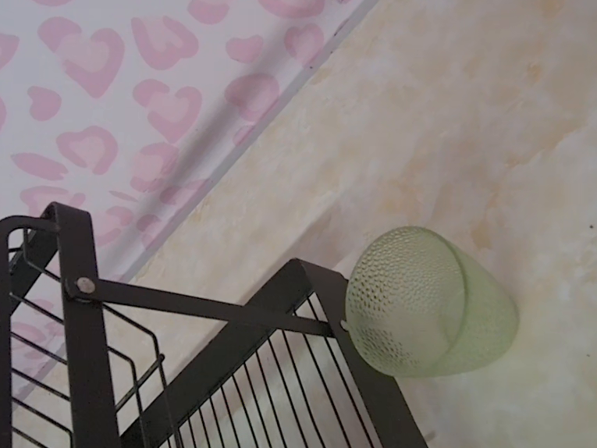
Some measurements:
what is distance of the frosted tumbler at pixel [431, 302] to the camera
around 0.272 meters
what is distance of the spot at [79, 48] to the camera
around 0.485 meters
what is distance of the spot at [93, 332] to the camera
around 0.224 meters
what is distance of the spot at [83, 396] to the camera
around 0.204 meters
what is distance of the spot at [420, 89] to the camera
around 0.435 meters
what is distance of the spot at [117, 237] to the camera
around 0.682 meters
